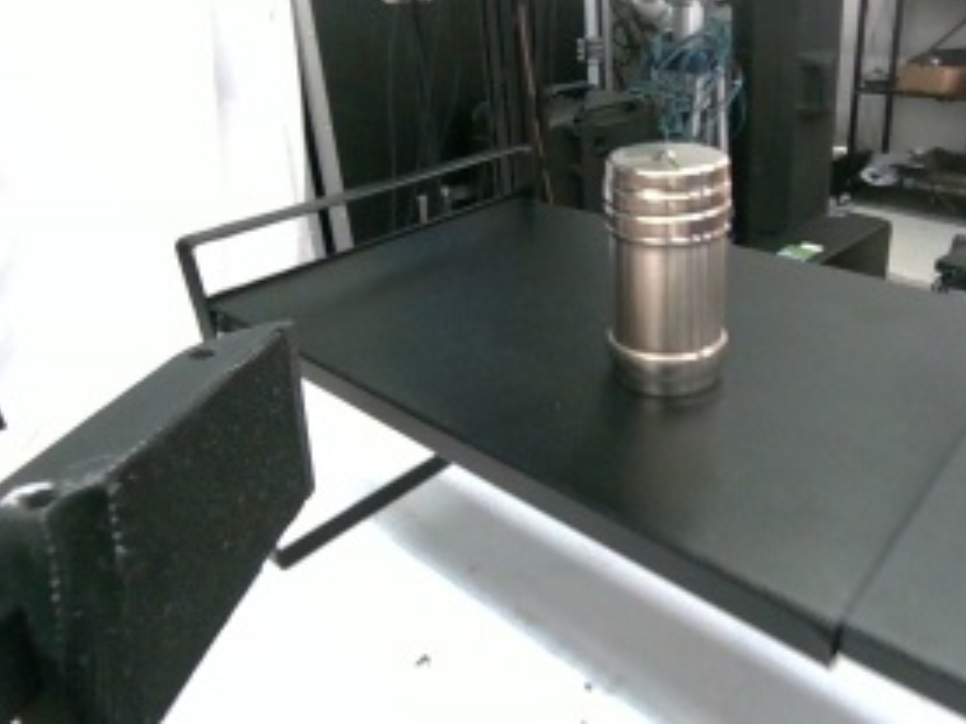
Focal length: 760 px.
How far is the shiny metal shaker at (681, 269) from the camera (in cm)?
25.1
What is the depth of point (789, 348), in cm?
29.1
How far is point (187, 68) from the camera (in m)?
1.59
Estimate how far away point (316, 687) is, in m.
0.33
